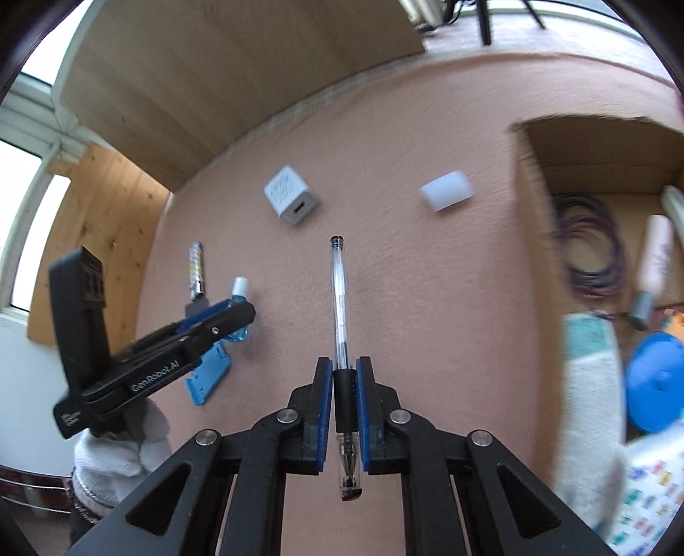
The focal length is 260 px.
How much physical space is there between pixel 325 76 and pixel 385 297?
314 mm

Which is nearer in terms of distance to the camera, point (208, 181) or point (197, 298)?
point (197, 298)

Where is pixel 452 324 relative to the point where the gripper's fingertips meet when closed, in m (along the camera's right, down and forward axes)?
(0.060, -0.020, 0.010)

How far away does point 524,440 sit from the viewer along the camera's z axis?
10.1 cm

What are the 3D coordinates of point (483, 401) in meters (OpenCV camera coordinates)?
(0.075, 0.057, 0.120)

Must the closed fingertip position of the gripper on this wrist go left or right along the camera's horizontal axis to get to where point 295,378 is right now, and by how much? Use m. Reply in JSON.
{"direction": "left", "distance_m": 0.036}

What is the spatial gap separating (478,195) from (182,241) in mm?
398

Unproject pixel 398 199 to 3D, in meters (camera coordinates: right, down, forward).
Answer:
(0.039, -0.068, 0.175)

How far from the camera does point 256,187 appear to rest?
272mm

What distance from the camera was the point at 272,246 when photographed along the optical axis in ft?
0.753

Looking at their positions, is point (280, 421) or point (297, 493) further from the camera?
point (297, 493)

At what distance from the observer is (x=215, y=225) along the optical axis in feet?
0.987

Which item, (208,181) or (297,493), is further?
(208,181)

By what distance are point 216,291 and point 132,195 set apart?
1.355 feet

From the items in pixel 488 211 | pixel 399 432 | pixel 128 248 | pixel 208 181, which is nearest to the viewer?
pixel 399 432

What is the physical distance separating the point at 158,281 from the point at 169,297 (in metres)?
0.076

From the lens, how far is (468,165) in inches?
6.04

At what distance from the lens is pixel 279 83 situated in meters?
0.271

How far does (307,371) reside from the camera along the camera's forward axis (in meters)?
0.180

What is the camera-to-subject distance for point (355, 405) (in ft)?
0.333

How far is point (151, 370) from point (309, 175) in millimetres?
209

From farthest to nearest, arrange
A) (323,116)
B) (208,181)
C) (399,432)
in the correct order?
(208,181), (323,116), (399,432)

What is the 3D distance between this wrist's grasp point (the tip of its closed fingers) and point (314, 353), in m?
0.056

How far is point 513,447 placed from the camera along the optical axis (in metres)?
0.103

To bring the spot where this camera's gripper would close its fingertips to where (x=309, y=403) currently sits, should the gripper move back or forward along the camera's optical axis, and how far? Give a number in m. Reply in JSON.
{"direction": "back", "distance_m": 0.047}

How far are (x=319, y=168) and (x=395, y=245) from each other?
0.118 m

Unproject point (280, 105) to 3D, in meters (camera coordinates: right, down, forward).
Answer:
(-0.093, -0.278, 0.305)
